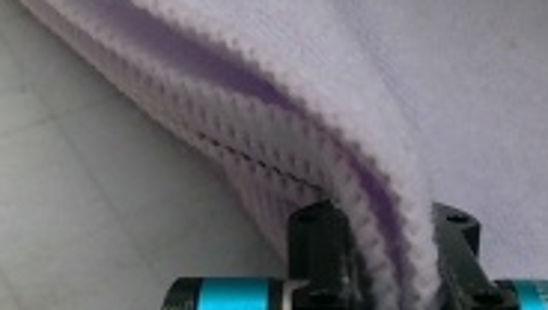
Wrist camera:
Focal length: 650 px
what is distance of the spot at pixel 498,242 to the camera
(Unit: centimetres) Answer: About 11.2cm from the camera.
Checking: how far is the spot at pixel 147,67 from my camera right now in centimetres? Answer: 9.8cm, roughly.
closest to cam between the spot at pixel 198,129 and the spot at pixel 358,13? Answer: The spot at pixel 198,129 is nearer the lens.
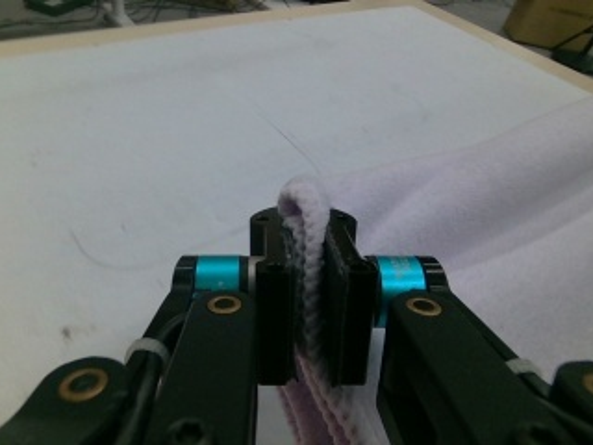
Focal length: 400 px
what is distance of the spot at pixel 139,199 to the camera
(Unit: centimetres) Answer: About 20.8cm from the camera.
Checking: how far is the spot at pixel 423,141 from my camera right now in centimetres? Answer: 30.0cm, roughly.
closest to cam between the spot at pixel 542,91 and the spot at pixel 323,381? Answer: The spot at pixel 323,381 is nearer the lens.
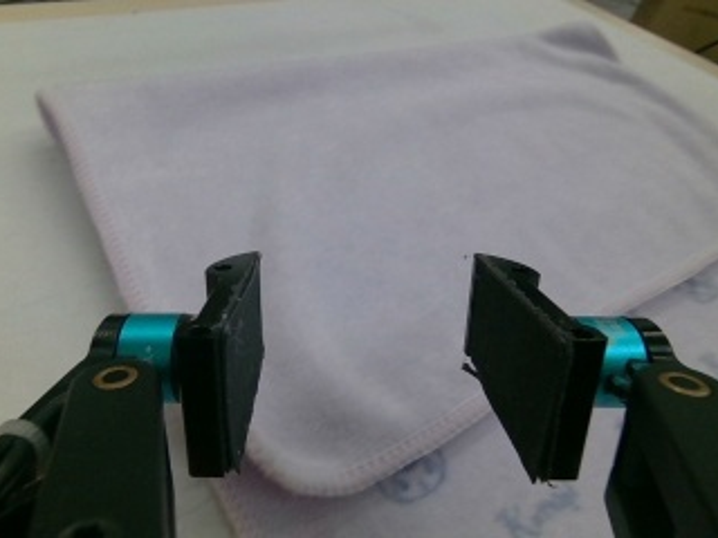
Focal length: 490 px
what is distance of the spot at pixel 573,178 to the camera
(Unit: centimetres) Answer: About 26.3cm from the camera.
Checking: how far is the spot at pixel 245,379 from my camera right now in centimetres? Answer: 8.4cm, roughly.
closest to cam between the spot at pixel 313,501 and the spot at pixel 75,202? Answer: The spot at pixel 313,501 is nearer the lens.
